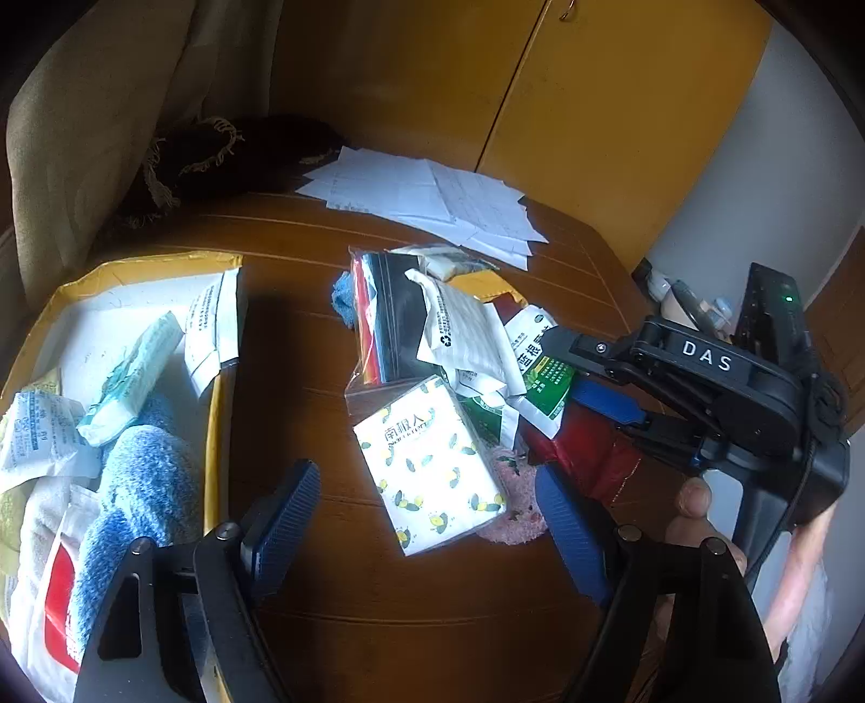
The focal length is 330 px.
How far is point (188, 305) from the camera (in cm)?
19.0
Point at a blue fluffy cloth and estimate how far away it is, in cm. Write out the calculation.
Pixel: (344, 291)
Edges: (340, 274), (345, 324)
Apparent size = √((345 - 340)² + (324 - 274)²) = 50 px
Real size ≈ 3.5 cm
Distance = focal length · real size / apparent size = 330 · 3.5 / 50 = 23.1 cm
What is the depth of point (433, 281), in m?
0.188
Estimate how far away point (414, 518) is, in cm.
14.2
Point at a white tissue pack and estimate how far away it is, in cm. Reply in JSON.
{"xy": [433, 479], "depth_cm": 14.4}
